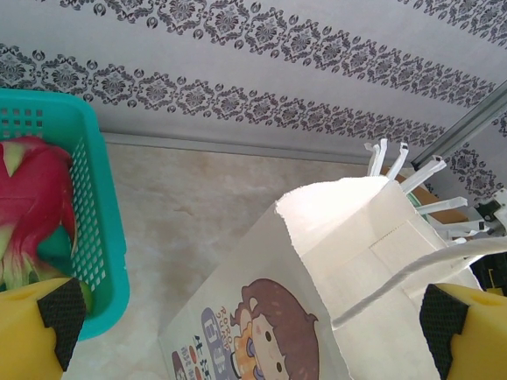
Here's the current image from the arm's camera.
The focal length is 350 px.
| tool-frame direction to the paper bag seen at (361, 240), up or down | down |
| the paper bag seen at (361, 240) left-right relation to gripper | right |
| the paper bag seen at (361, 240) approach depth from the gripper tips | 150mm |
